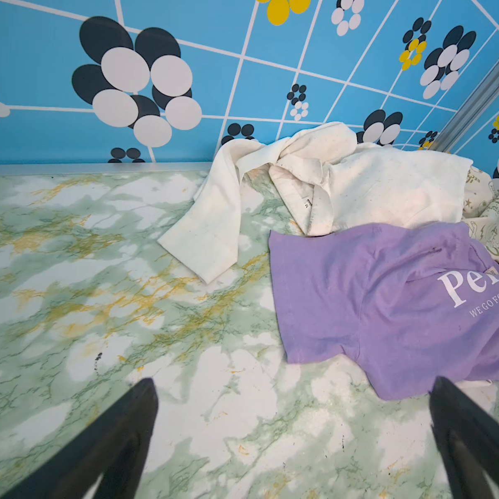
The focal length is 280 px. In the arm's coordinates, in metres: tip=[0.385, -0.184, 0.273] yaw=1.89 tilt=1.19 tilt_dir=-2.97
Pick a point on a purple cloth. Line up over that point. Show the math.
Purple cloth: at (387, 295)
Going straight down, the gripper lands at: (203, 454)
Gap right in the image: about 0.234 m
Gap up in the image: about 0.182 m
Image right, in the arm's axes = (cos(yaw), sin(yaw)) = (cos(1.89), sin(1.89)) = (-0.314, 0.949)
Image up, in the arm's axes = (-sin(yaw), cos(yaw)) = (-0.949, -0.314)
Move = gap right * image right + gap up * image up = 0.234 * (-0.314, 0.949) + 0.182 * (-0.949, -0.314) = (-0.246, 0.165) m
Goal = tip + move = (0.385, -0.184) + (-0.246, 0.165) = (0.139, -0.019) m
Distance to move = sqrt((-0.246)^2 + 0.165^2) = 0.296 m
Lined up already (within 0.02 m)? 0.296 >= 0.02, so no
